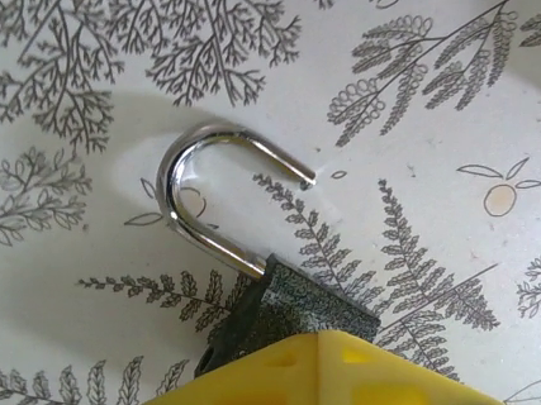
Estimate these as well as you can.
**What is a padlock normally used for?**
It is used to secure things such as gates, lockers or chains against being opened.

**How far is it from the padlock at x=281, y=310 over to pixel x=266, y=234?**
0.7 inches

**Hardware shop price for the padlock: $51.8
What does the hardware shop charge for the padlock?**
The hardware shop charges $51.8 for the padlock.

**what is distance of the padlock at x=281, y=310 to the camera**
4.2 inches

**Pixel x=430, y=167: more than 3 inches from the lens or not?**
yes

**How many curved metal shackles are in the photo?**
Just one

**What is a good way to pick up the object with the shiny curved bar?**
Grip its dark body firmly

